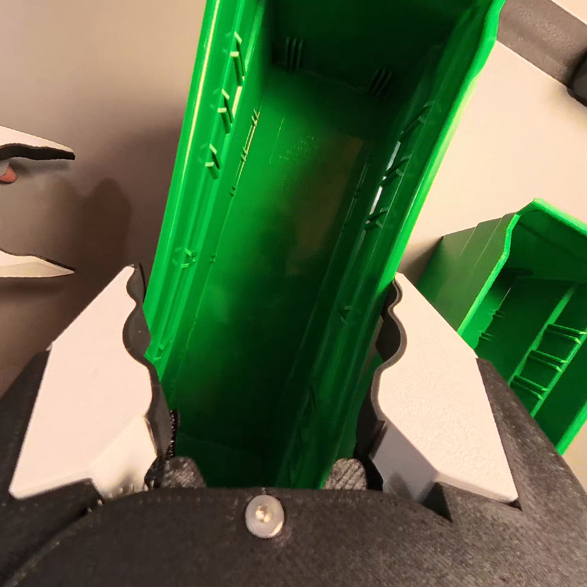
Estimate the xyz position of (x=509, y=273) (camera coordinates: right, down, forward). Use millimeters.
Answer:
(191, -18, 313)

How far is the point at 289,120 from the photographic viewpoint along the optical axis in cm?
21.2

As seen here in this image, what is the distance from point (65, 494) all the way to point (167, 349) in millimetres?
117

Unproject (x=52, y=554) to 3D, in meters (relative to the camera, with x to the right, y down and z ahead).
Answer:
(-0.034, 0.037, 0.043)

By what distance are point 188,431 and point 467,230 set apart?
26.0cm

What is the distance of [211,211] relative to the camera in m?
0.173

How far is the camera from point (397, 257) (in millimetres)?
131

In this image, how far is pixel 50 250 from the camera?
0.877 ft

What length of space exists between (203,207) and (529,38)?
0.322m

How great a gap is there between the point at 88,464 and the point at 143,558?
0.072 ft

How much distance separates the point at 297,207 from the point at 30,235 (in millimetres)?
236

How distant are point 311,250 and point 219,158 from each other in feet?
0.283

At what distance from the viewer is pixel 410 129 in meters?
0.161

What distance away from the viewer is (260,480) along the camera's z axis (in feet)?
0.707

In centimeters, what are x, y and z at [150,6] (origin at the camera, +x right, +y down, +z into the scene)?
(-11.7, -23.2, 25.2)

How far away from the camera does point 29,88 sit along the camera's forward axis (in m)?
0.249

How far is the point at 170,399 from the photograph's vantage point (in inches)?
8.50

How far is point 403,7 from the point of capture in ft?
0.508
